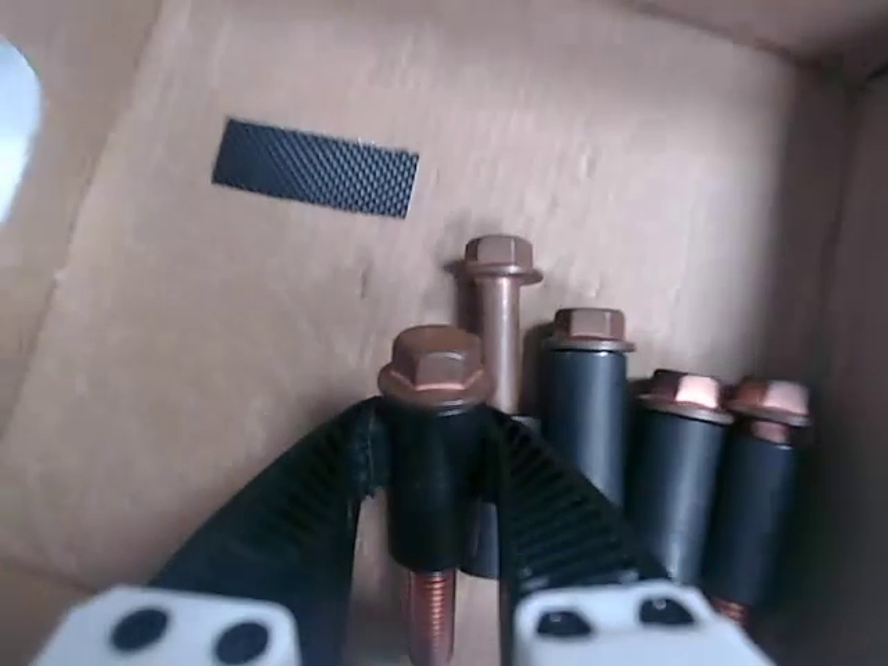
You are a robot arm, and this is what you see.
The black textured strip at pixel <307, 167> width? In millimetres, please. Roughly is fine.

17

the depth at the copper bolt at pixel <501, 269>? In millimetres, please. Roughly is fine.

141

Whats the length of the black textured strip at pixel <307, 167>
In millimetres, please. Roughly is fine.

49

